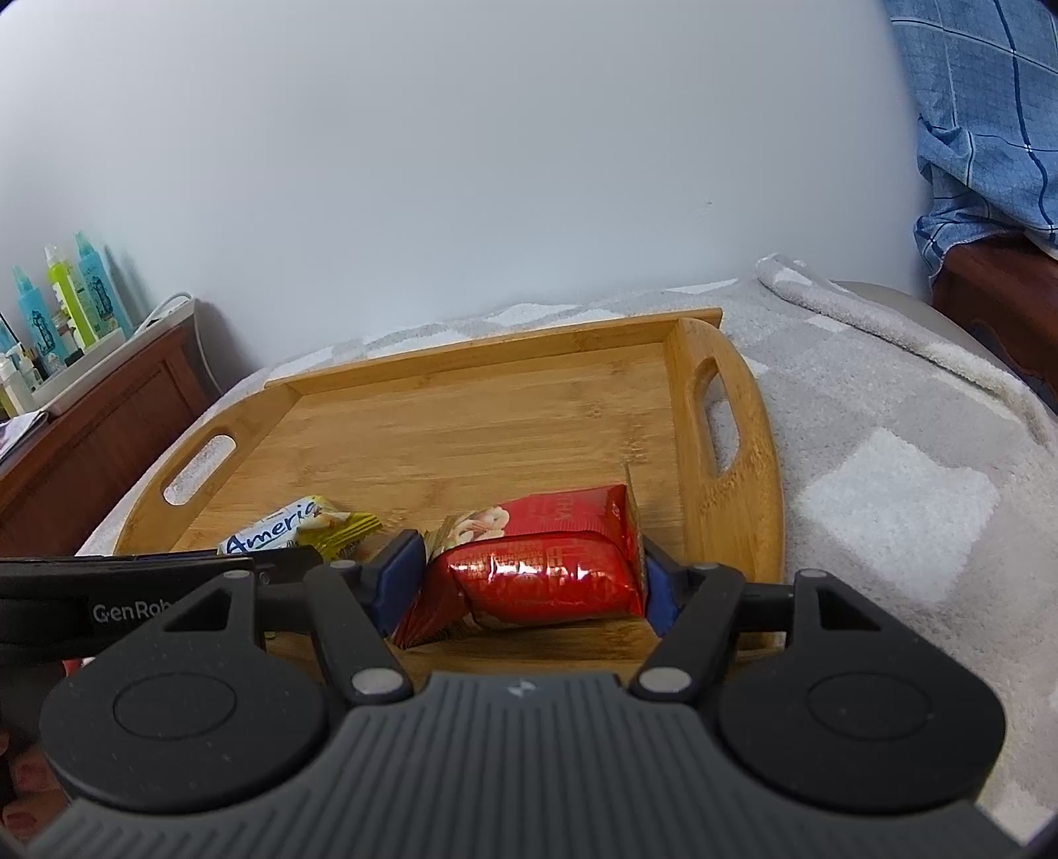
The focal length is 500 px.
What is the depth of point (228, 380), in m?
0.697
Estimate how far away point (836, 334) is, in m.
0.299
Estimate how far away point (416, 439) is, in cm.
28.6
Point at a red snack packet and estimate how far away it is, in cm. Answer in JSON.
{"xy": [556, 556], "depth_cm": 12.4}
